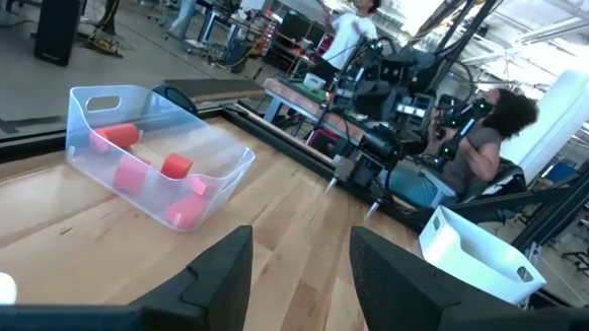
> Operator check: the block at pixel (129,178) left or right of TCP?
left
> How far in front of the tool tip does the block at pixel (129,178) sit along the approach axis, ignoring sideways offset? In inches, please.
9.3
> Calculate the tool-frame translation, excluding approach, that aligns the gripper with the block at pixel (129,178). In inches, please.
6.7 to the left, then 2.2 down
